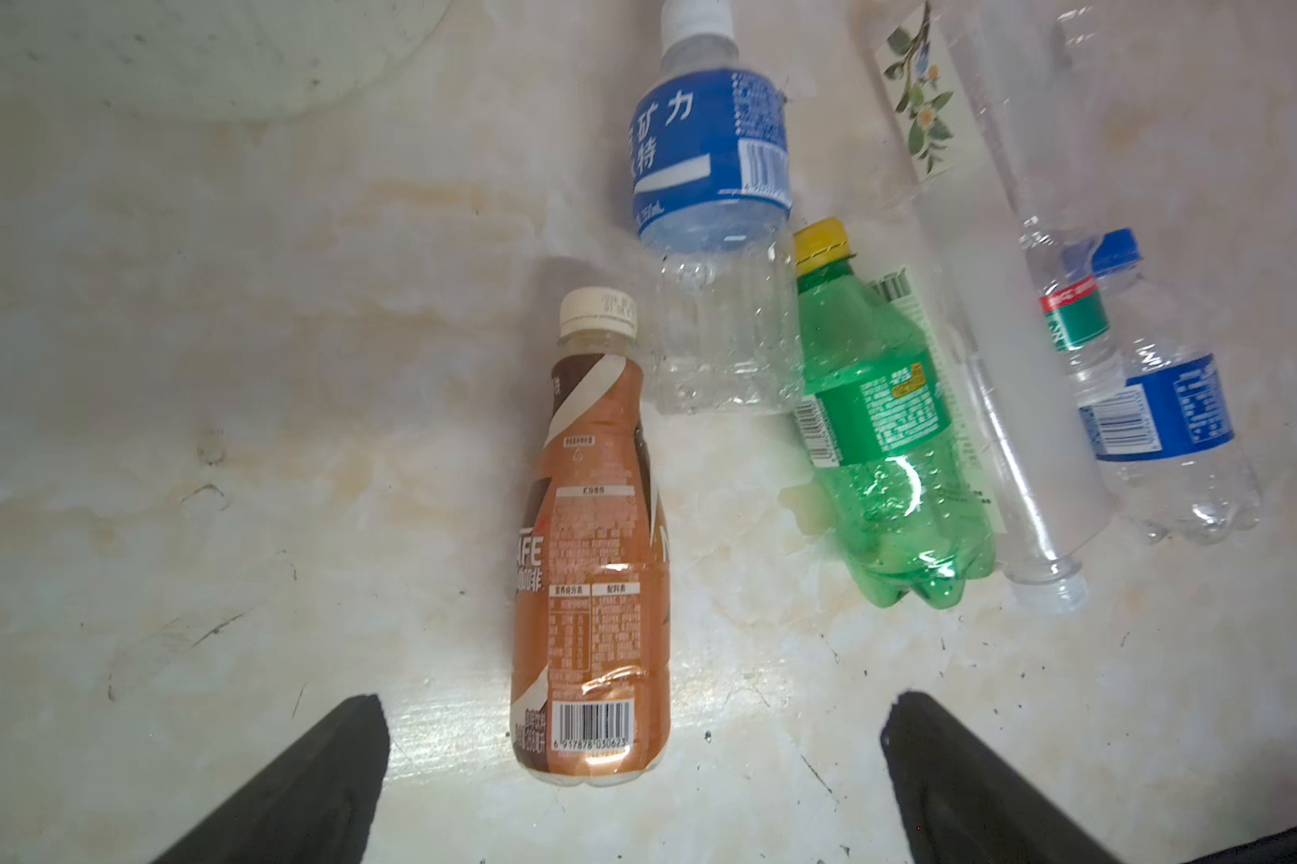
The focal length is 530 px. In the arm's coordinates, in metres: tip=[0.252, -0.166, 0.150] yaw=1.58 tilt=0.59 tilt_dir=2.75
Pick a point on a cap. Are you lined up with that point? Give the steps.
Cap: at (593, 306)
Spot straight below the gripper: (558, 608)
Offset right in the image ≈ 0.016 m
Offset up in the image ≈ 0.103 m
Image right, in the arm's axes = (cos(yaw), sin(yaw)) = (cos(1.58), sin(1.58)) = (-0.009, 1.000)
Image up, in the arm's axes = (-sin(yaw), cos(yaw)) = (-1.000, -0.009)
Move = offset right × image right + offset up × image up = 0.016 × (-0.009, 1.000) + 0.103 × (-1.000, -0.009) = (-0.103, 0.015) m
New position = tip + move = (0.252, -0.166) + (-0.103, 0.015) = (0.149, -0.151) m
Distance to move = √((-0.103)² + 0.015²) = 0.104 m
Lined up (within 0.02 m)? 0.104 ≥ 0.02, so no
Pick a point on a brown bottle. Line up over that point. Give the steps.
Brown bottle: at (593, 572)
Spot straight below the gripper: (558, 608)
Offset right in the image ≈ 0.012 m
Offset up in the image ≈ 0.011 m
Image right, in the arm's axes = (cos(yaw), sin(yaw)) = (cos(1.58), sin(1.58)) = (-0.009, 1.000)
Image up, in the arm's axes = (-sin(yaw), cos(yaw)) = (-1.000, -0.009)
Move = offset right × image right + offset up × image up = 0.012 × (-0.009, 1.000) + 0.011 × (-1.000, -0.009) = (-0.011, 0.012) m
New position = tip + move = (0.252, -0.166) + (-0.011, 0.012) = (0.241, -0.154) m
Distance to move = √((-0.011)² + 0.012²) = 0.016 m
Lined up before moving (within 0.02 m)? 0.016 < 0.02, so yes
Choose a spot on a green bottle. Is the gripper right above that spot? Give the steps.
Green bottle: at (874, 426)
Spot straight below the gripper: (558, 608)
Offset right in the image ≈ 0.128 m
Offset up in the image ≈ 0.060 m
Image right, in the arm's axes = (cos(yaw), sin(yaw)) = (cos(1.58), sin(1.58)) = (-0.009, 1.000)
Image up, in the arm's axes = (-sin(yaw), cos(yaw)) = (-1.000, -0.009)
Move = offset right × image right + offset up × image up = 0.128 × (-0.009, 1.000) + 0.060 × (-1.000, -0.009) = (-0.061, 0.127) m
New position = tip + move = (0.252, -0.166) + (-0.061, 0.127) = (0.191, -0.039) m
Distance to move = √((-0.061)² + 0.127²) = 0.141 m
Lined up (within 0.02 m)? 0.141 ≥ 0.02, so no
